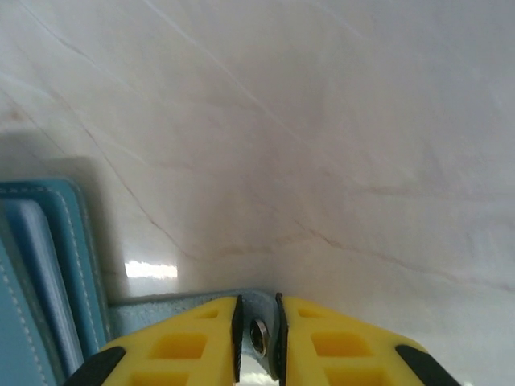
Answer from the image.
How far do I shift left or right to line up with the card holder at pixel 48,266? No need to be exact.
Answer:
5 centimetres left
